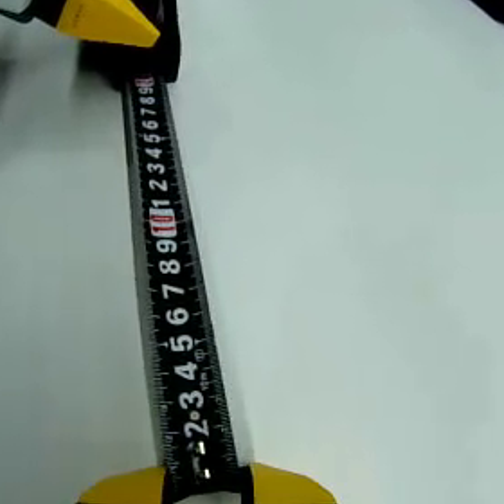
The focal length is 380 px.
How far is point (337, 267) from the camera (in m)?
0.154
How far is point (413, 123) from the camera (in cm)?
18.4
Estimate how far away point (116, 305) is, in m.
0.153
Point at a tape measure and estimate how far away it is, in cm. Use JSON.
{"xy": [189, 404], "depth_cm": 11.4}
